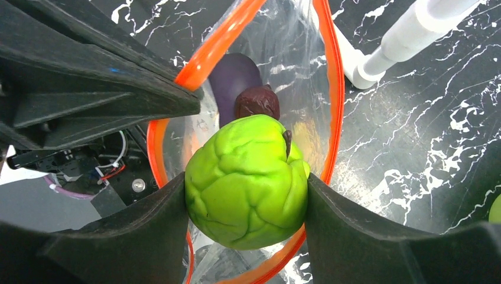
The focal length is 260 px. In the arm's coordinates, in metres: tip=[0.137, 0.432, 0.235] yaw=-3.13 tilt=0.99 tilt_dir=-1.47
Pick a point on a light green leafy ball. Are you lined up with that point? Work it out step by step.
Light green leafy ball: at (245, 180)
Where the gripper would land, going straight down: (247, 177)
Error right in the picture ≈ 0.004 m
Error up in the picture ≈ -0.001 m
Picture right, in the arm's axes = (cos(yaw), sin(yaw)) = (cos(-3.13), sin(-3.13)) = (-1.000, -0.012)
Picture up, in the arm's axes = (-sin(yaw), cos(yaw)) = (0.012, -1.000)
Move = error right × picture right + error up × picture up = 0.004 × (-1.000, -0.012) + (-0.001) × (0.012, -1.000) = (-0.004, 0.001) m
New position = tip + move = (0.137, 0.432) + (-0.004, 0.001) = (0.133, 0.433) m
Distance to move = √((-0.004)² + 0.001²) = 0.004 m
Lined up (within 0.02 m)? 0.004 < 0.02, so yes
